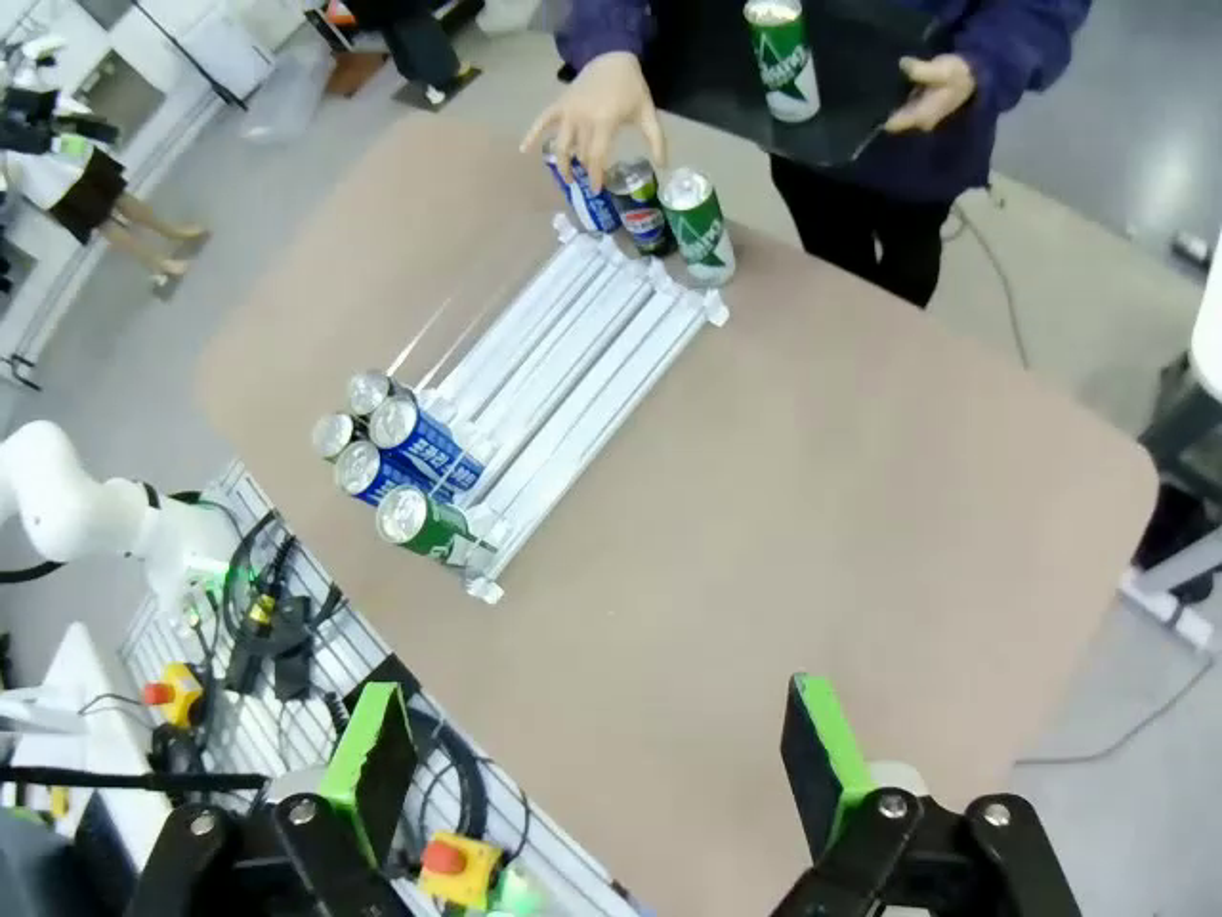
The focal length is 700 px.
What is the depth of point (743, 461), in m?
0.643
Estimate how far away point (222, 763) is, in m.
0.896
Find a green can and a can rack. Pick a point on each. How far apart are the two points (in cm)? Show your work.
Green can: pixel (417, 524), depth ≈ 56.6 cm
Can rack: pixel (579, 344), depth ≈ 73.7 cm
Offset across the image ≈ 22.2 cm
Depth offset = 73.7 - 56.6 = 17.1 cm
Distance = √(offset across the image² + depth offset²) = √(22.2² + 17.1²) = 28.0 cm
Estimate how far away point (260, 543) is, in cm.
99.8
